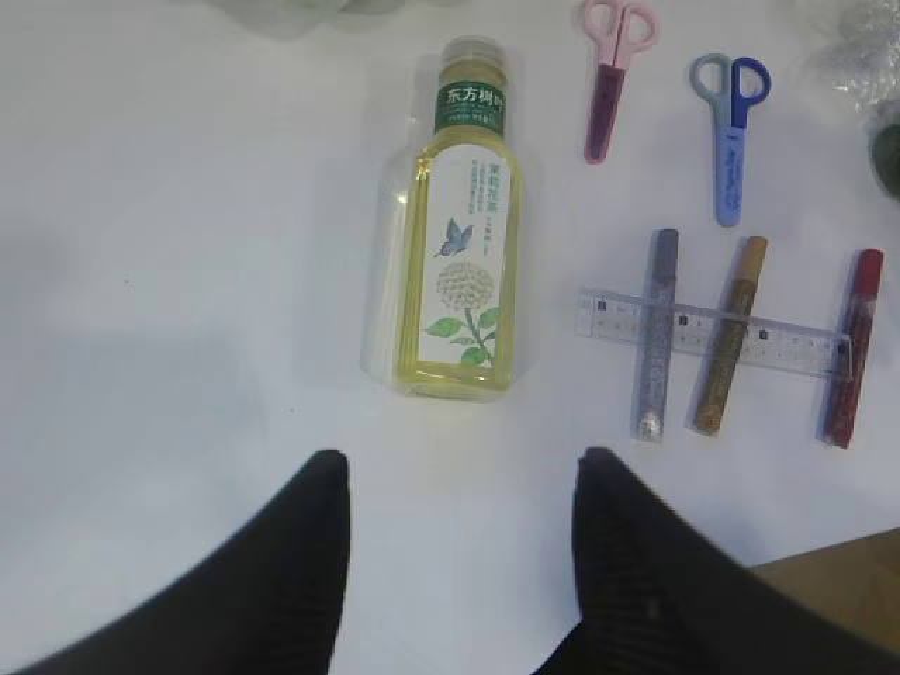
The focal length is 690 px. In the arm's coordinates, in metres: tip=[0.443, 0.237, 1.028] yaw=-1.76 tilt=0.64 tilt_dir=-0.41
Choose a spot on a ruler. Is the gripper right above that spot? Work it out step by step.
Ruler: pixel (717, 331)
Spot straight below the gripper: (379, 493)
Error right in the image: about 0.198 m
Error up in the image: about 0.095 m
Image right, in the arm's axes = (cos(yaw), sin(yaw)) = (cos(-1.76), sin(-1.76)) = (-0.188, -0.982)
Image up, in the arm's axes = (-sin(yaw), cos(yaw)) = (0.982, -0.188)
Move = error right * image right + error up * image up = 0.198 * (-0.188, -0.982) + 0.095 * (0.982, -0.188) = (0.056, -0.212) m
Target = tip + move = (0.443, 0.237) + (0.056, -0.212) = (0.499, 0.025) m
Distance to move = sqrt(0.056^2 + (-0.212)^2) = 0.219 m
Lined up (within 0.02 m)? 0.219 >= 0.02, so no
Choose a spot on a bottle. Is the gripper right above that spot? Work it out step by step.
Bottle: pixel (457, 238)
Spot straight below the gripper: (379, 493)
Error right in the image: about 0.032 m
Error up in the image: about 0.125 m
Image right, in the arm's axes = (cos(yaw), sin(yaw)) = (cos(-1.76), sin(-1.76)) = (-0.188, -0.982)
Image up, in the arm's axes = (-sin(yaw), cos(yaw)) = (0.982, -0.188)
Move = error right * image right + error up * image up = 0.032 * (-0.188, -0.982) + 0.125 * (0.982, -0.188) = (0.117, -0.055) m
Target = tip + move = (0.443, 0.237) + (0.117, -0.055) = (0.560, 0.182) m
Distance to move = sqrt(0.117^2 + (-0.055)^2) = 0.129 m
Lined up (within 0.02 m)? 0.129 >= 0.02, so no
